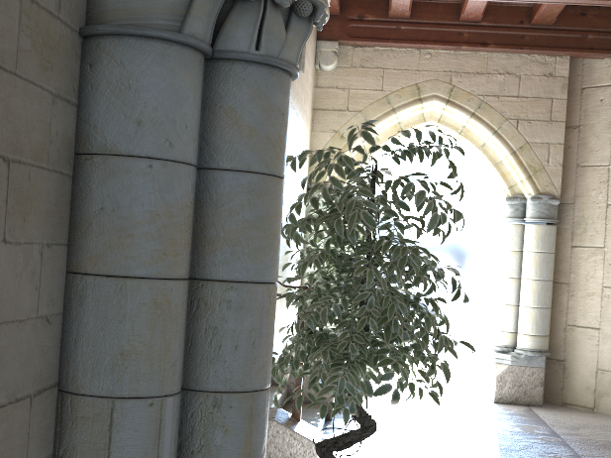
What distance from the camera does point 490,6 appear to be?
7317mm

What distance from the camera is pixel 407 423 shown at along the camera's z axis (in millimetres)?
6095

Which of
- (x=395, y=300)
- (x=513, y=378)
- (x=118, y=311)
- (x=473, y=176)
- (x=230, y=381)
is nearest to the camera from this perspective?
(x=118, y=311)

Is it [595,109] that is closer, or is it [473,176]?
[595,109]

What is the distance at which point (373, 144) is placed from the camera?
2.91 m

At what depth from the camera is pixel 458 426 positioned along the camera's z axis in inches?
241

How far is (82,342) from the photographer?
1682 millimetres

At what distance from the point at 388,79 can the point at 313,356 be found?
478 cm

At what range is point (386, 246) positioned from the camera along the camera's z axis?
2.96 m

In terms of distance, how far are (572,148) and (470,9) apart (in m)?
1.54

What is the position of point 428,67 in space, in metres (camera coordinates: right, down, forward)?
(1.04, -1.36, 7.48)

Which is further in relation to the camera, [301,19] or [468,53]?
[468,53]

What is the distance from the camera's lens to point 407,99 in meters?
7.48

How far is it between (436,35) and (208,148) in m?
5.84

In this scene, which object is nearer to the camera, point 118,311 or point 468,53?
point 118,311

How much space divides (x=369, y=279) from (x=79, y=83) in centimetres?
138

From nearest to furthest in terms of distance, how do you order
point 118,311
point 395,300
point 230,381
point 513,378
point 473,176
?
point 118,311, point 230,381, point 395,300, point 513,378, point 473,176

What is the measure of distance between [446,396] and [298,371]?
452 centimetres

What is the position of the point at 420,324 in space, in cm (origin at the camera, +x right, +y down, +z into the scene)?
(42, 35, 317)

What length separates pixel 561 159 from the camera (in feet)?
24.2

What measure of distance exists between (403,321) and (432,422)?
3256 millimetres

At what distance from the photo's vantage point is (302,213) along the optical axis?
7183mm

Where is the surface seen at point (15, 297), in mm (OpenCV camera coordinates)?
(-493, 117, 1487)
